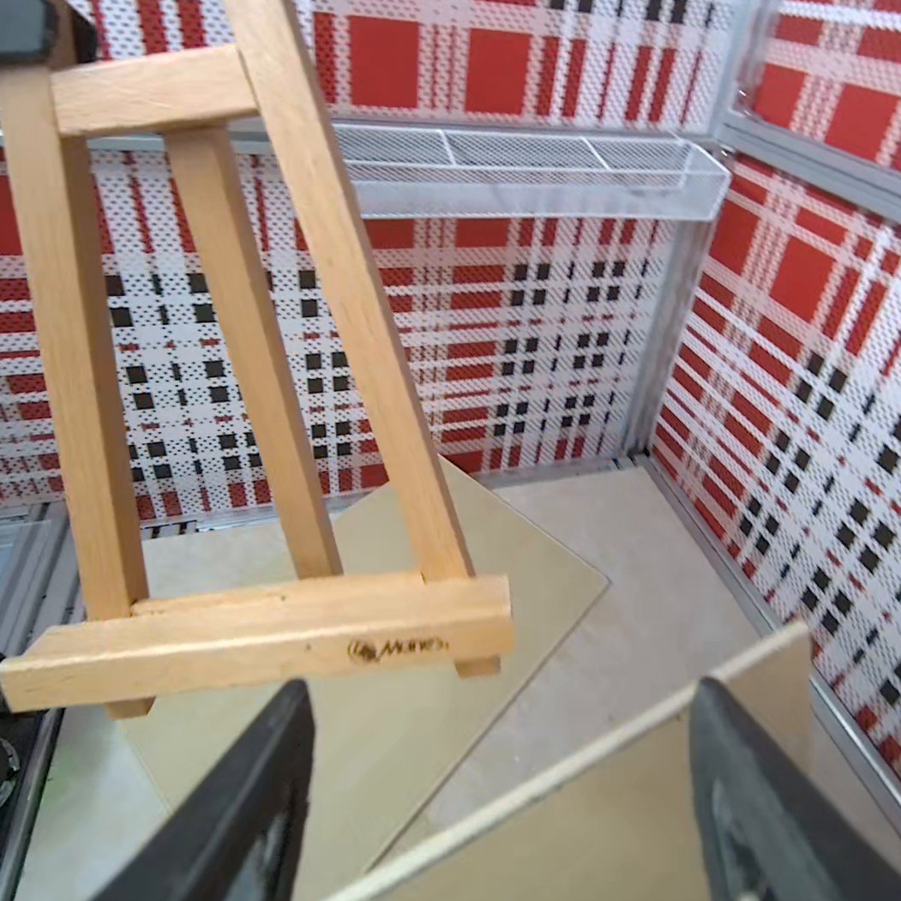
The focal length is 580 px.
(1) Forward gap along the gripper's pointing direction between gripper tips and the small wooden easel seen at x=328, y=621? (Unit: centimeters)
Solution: 6.7 cm.
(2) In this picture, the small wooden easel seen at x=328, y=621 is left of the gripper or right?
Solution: Left.
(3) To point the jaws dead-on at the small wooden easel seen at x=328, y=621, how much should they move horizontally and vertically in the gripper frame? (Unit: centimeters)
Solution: Left by 5.2 cm, then down by 5.2 cm.
